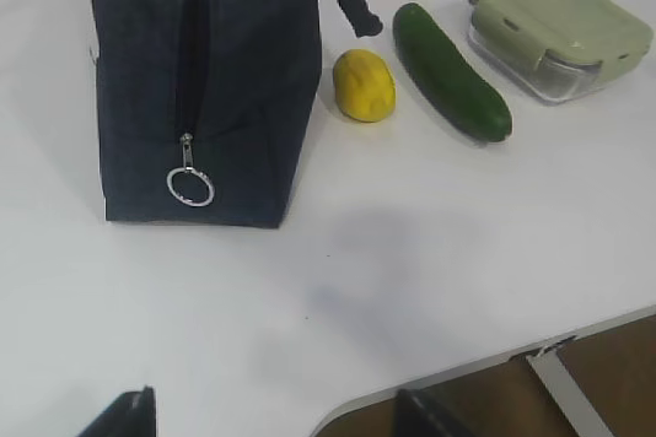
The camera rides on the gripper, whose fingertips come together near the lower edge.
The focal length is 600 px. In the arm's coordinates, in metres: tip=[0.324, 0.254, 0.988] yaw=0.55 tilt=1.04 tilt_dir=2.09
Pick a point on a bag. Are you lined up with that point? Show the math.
Bag: at (202, 98)
Where the gripper would land if it went straight down: below the picture
Offset right in the picture: about -0.035 m
Offset up in the picture: about 0.256 m
Picture right, in the arm's axes = (cos(yaw), sin(yaw)) = (cos(0.55), sin(0.55)) = (0.853, 0.523)
Picture up, in the arm's axes = (-sin(yaw), cos(yaw)) = (-0.523, 0.853)
Move = offset right * picture right + offset up * picture up = -0.035 * (0.853, 0.523) + 0.256 * (-0.523, 0.853) = (-0.164, 0.200) m
Goal = tip + move = (0.324, 0.254) + (-0.164, 0.200) = (0.160, 0.454) m
Distance to move = sqrt((-0.164)^2 + 0.200^2) = 0.259 m
Lined up (within 0.02 m)? 0.259 >= 0.02, so no
